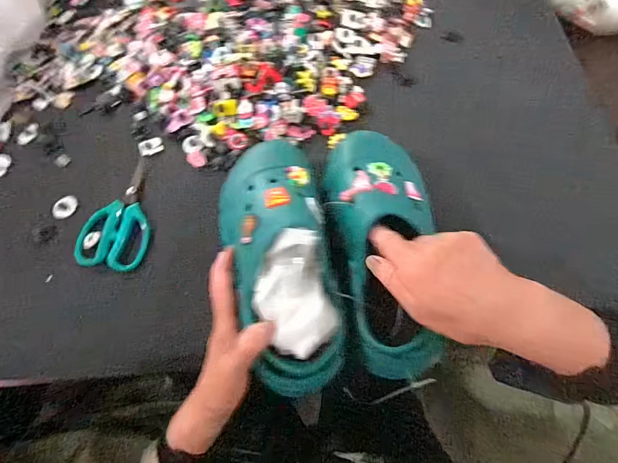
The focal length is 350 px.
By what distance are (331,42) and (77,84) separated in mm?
384

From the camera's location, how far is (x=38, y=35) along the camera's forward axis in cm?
52.5

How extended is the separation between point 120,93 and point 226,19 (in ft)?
0.659

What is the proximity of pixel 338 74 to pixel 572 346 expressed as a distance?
0.439m

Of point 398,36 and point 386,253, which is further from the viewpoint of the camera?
point 398,36

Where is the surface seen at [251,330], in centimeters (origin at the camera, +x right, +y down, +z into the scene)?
(-4.9, 8.5, 29.7)

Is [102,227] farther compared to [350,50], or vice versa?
[350,50]

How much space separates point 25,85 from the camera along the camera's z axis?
491 mm

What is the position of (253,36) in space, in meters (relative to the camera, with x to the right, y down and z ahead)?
(-0.084, -0.295, 0.518)

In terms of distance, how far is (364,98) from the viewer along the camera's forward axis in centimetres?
50.5

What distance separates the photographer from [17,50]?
0.497 m

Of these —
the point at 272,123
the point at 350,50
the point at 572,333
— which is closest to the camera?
the point at 572,333

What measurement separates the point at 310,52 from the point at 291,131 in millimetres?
146

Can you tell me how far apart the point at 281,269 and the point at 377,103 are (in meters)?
0.531

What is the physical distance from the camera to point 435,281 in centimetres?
26.2

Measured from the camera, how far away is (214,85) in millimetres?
483

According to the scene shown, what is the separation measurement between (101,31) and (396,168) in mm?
495

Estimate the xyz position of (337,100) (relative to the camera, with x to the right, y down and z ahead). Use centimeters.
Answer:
(4.2, -19.3, 50.8)

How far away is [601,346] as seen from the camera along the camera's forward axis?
24.2 centimetres

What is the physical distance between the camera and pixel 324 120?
1.614 ft

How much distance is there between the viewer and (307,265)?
292 mm

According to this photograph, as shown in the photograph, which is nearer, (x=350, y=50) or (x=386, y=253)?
(x=386, y=253)

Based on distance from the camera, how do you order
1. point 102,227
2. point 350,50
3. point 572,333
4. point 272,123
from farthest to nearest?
point 350,50 > point 272,123 > point 102,227 > point 572,333
